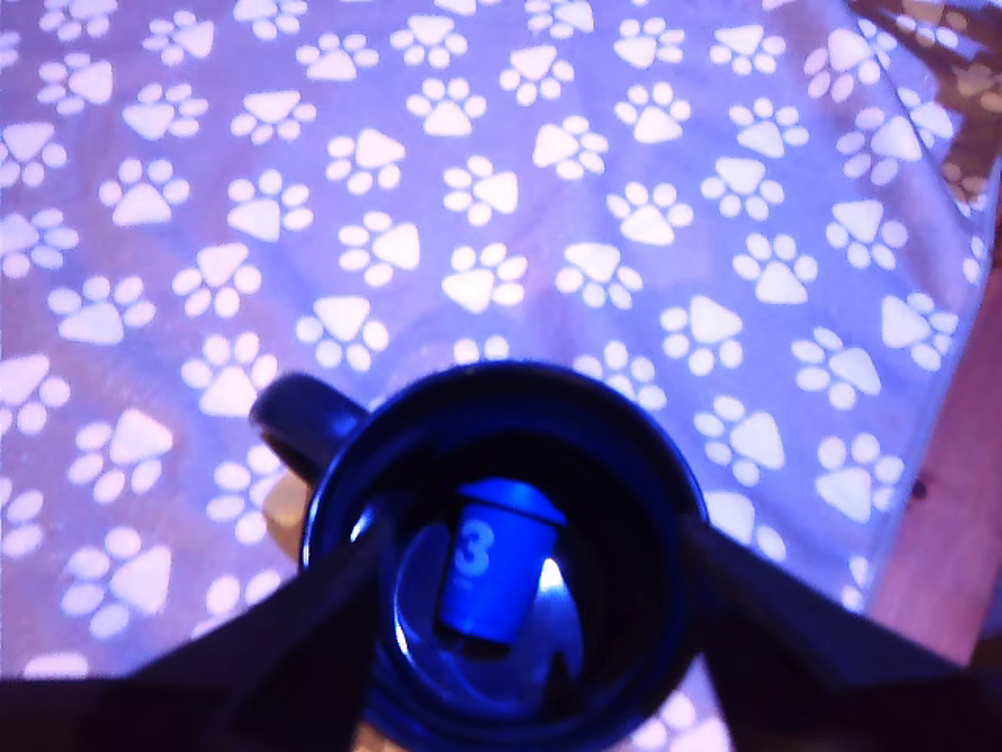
In terms of depth, which comes first from the camera: the paw-print cloth or the small blue plastic coffee capsule? Closer: the small blue plastic coffee capsule
teleop here, will the small blue plastic coffee capsule fit between the pads at 1 cm open? No
Length of the small blue plastic coffee capsule? Round it. I'd say 4 cm.
